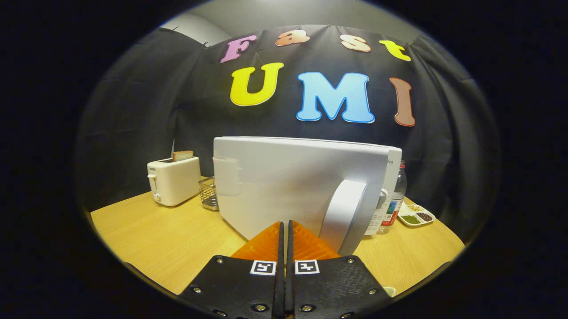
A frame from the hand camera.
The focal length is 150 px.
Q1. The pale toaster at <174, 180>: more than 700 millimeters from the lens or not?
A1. no

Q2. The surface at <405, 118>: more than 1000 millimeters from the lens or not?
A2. no

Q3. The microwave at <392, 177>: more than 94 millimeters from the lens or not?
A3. yes

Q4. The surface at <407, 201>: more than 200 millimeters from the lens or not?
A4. yes

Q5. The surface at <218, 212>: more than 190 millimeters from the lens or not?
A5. yes

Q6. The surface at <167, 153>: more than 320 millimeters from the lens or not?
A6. yes

